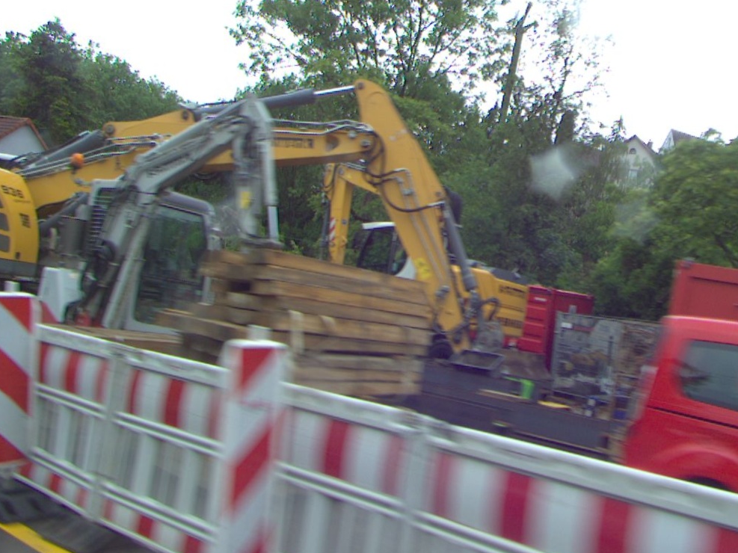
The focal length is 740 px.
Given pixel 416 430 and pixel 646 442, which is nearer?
pixel 646 442

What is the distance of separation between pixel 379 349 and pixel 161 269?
3906mm

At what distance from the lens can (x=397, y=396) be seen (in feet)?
21.0

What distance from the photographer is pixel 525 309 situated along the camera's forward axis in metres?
15.0

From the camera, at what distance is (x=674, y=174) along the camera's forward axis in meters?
16.4

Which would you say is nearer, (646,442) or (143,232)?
(646,442)

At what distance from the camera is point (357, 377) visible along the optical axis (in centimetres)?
596

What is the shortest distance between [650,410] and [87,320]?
5.81 m

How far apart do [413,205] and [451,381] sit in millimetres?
3023

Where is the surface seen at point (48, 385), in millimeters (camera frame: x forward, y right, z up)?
(4995, -1992, -671)

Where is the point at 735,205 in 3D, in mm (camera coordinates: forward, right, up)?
(14683, 7696, 1463)

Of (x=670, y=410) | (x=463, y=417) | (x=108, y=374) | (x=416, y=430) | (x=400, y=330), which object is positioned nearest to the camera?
(x=108, y=374)

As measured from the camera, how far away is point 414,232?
38.8 feet

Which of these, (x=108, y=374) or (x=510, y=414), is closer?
(x=108, y=374)

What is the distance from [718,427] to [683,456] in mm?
306

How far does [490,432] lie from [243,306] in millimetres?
2758

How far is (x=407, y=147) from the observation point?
11.9m

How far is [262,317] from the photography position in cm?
538

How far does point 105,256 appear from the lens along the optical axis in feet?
26.2

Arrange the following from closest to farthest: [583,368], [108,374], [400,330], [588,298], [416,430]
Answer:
[108,374], [400,330], [416,430], [583,368], [588,298]

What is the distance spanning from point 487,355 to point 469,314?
0.68 m

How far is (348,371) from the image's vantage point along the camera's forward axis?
589cm

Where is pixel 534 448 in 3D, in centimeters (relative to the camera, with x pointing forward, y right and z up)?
(746, 173, -172)
